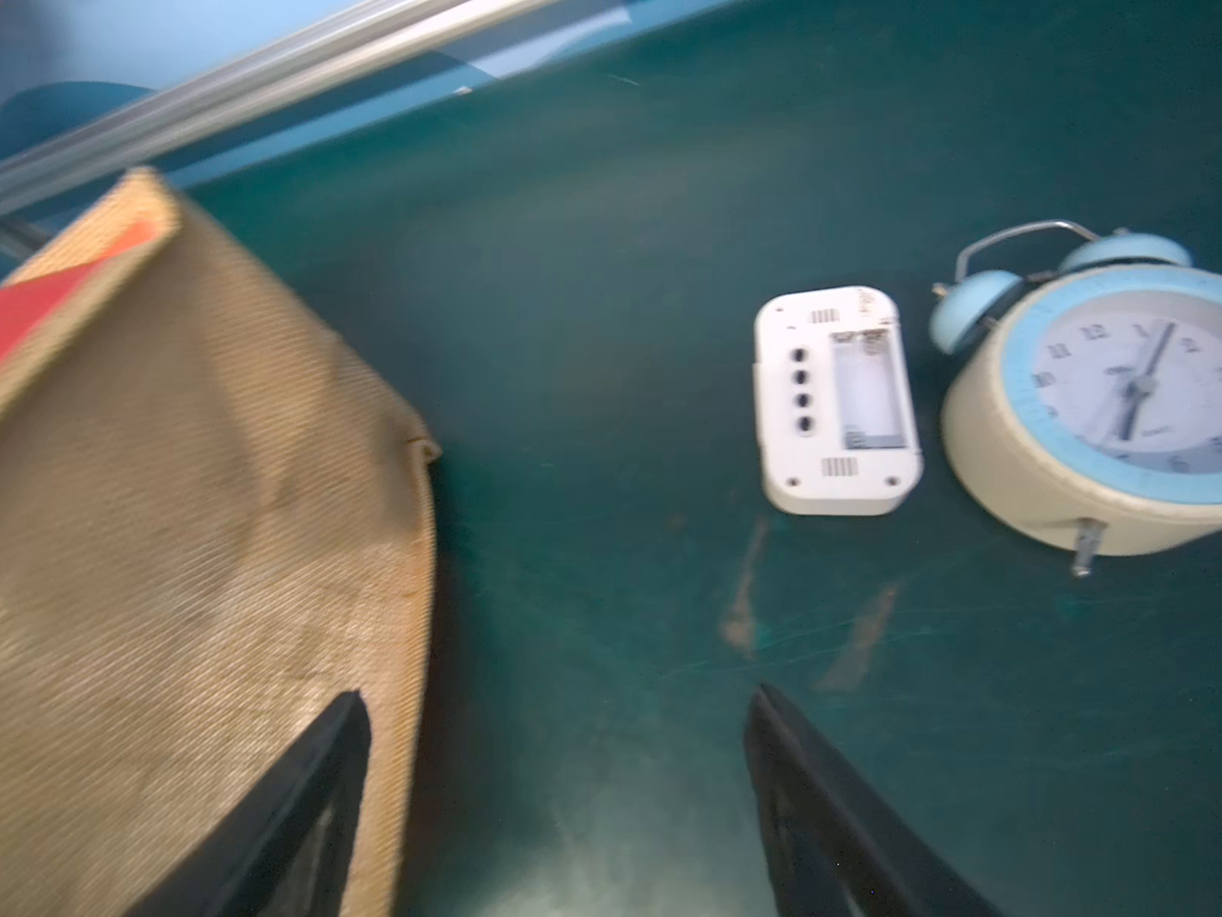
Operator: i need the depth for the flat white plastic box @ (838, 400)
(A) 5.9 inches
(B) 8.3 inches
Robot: B
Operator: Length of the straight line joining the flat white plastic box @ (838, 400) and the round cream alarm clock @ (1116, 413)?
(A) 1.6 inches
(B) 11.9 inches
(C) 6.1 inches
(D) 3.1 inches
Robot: D
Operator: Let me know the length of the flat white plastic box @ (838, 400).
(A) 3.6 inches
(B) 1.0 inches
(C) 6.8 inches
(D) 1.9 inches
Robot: A
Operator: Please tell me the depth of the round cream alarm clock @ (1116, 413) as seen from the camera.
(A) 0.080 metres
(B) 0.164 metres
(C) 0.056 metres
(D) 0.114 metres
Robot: B
